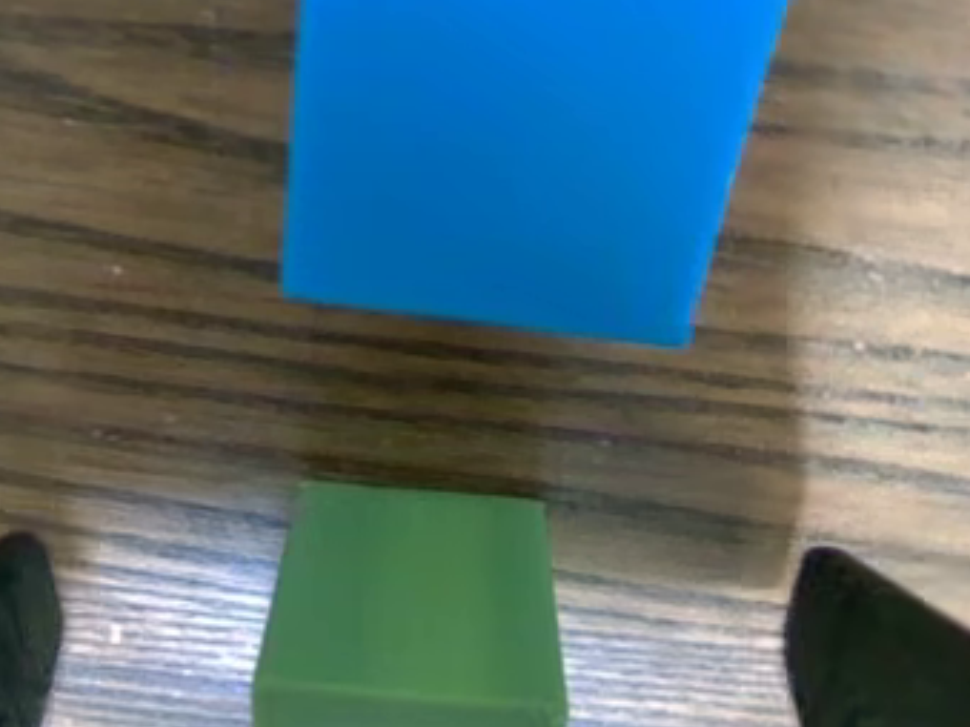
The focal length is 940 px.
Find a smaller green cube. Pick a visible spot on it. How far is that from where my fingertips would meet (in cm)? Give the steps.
Where the fingertips would meet: at (419, 590), depth: about 9.9 cm
Smaller green cube: at (413, 633), depth: about 8.1 cm
Ahead = object depth - fingertip depth = 8.1 - 9.9 = -1.8 cm
Right of the fingertips: about -0.1 cm
Down from the fingertips: about -0.2 cm
Distance = sqrt(ahead^2 + right^2 + down^2) = sqrt((-1.8)^2 + (-0.1)^2 + (-0.2)^2) = 1.8 cm
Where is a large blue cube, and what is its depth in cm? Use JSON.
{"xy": [539, 93], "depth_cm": 5.3}
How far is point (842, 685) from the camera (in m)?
0.083
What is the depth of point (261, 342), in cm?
9.2
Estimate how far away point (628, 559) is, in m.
0.103
